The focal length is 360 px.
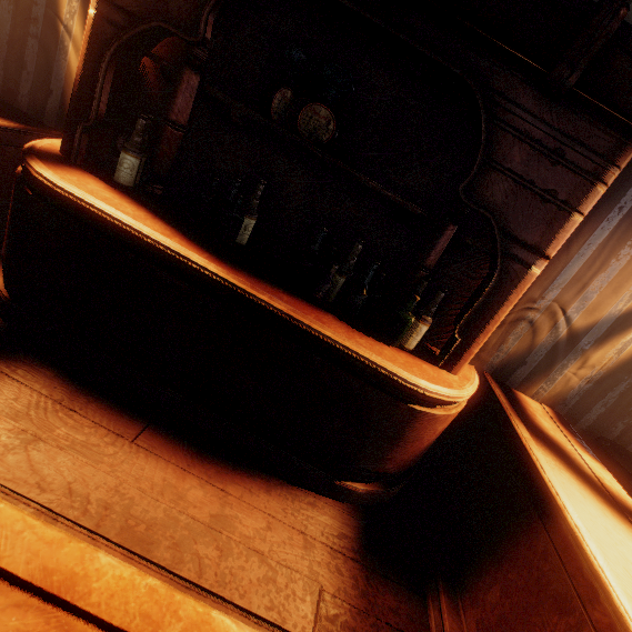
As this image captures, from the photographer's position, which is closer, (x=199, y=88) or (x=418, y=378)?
(x=418, y=378)

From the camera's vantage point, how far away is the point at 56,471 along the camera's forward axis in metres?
1.66

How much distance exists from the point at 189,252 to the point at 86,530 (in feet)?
4.43

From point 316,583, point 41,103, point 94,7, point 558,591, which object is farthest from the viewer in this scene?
point 41,103

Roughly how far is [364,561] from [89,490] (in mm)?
1480

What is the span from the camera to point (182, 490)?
1.87 metres

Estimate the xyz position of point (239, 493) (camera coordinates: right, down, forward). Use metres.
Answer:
(-0.42, 0.99, 2.00)

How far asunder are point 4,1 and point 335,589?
4.19 m

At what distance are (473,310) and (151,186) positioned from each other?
2199 millimetres

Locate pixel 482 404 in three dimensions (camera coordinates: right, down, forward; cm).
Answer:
(122, 65, 255)

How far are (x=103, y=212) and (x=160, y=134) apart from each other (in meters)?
0.64

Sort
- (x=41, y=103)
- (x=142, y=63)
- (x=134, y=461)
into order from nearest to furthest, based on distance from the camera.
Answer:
(x=134, y=461) → (x=142, y=63) → (x=41, y=103)

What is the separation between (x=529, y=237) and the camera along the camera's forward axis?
2006mm

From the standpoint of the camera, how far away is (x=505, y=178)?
6.34 ft

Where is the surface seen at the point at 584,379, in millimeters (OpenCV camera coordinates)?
(2039, 480, 2617)

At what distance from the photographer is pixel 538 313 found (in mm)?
2524

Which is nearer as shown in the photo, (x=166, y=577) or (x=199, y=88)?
(x=166, y=577)

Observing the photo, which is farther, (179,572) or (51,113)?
(51,113)

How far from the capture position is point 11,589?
22.1 inches

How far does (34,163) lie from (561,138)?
9.33 feet

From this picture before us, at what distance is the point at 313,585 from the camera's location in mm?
1735

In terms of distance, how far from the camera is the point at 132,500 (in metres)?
1.70

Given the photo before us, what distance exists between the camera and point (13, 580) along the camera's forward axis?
1.87ft
